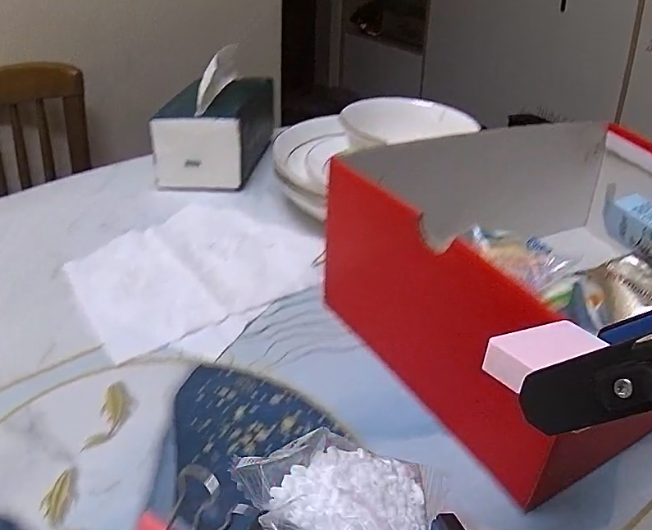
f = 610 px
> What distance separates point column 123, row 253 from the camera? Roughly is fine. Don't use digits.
four hundred seventy-one millimetres
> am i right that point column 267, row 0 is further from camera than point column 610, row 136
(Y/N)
Y
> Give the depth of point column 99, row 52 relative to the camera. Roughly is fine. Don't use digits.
one thousand one hundred sixty millimetres
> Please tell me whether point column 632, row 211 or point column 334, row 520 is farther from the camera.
point column 632, row 211
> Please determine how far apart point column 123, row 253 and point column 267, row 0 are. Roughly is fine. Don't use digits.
one thousand forty-four millimetres
